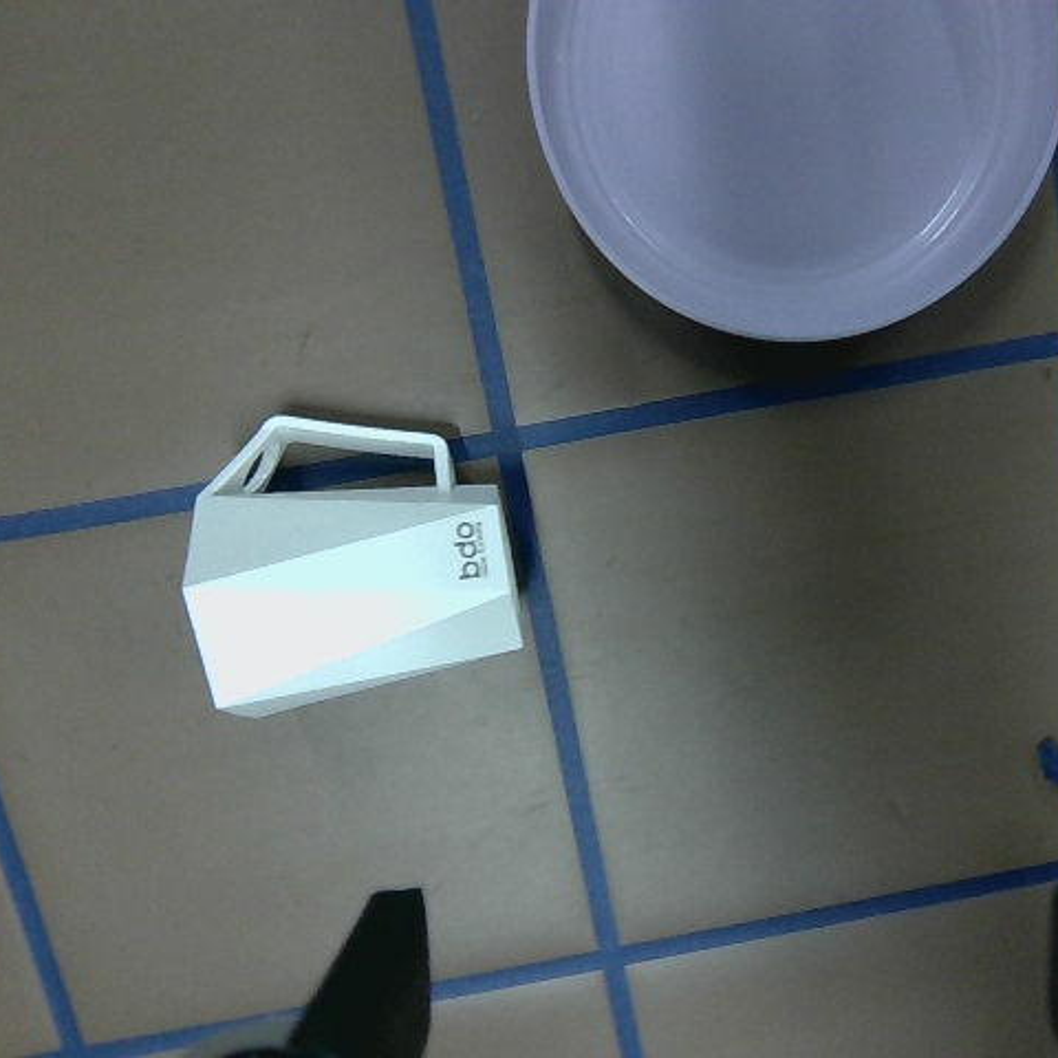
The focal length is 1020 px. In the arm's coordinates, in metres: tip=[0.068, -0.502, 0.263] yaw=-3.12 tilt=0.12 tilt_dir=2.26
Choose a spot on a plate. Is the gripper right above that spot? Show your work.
Plate: pixel (794, 166)
Spot straight below the gripper: (645, 541)
Gap right in the picture ~ 0.058 m
Gap up in the picture ~ 0.149 m
Picture right, in the arm's axes = (cos(yaw), sin(yaw)) = (cos(-3.12), sin(-3.12)) = (-1.000, -0.022)
Picture up, in the arm's axes = (-sin(yaw), cos(yaw)) = (0.022, -1.000)
Move = gap right * picture right + gap up * picture up = 0.058 * (-1.000, -0.022) + 0.149 * (0.022, -1.000) = (-0.055, -0.150) m
Target = tip + move = (0.068, -0.502) + (-0.055, -0.150) = (0.013, -0.652) m
Distance to move = sqrt((-0.055)**2 + (-0.150)**2) = 0.160 m
Lined up (within 0.02 m)? 0.160 >= 0.02, so no
